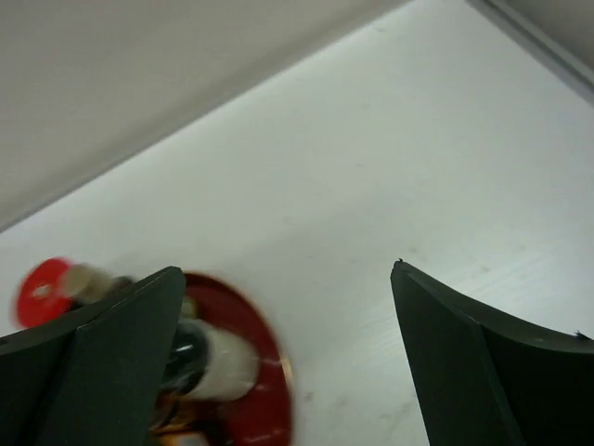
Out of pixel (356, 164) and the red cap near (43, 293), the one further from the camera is pixel (356, 164).
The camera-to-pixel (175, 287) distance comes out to 139 mm.
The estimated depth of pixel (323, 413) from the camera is 326 mm.
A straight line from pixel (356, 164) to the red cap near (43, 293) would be 337 mm long.
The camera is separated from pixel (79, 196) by 581 mm.
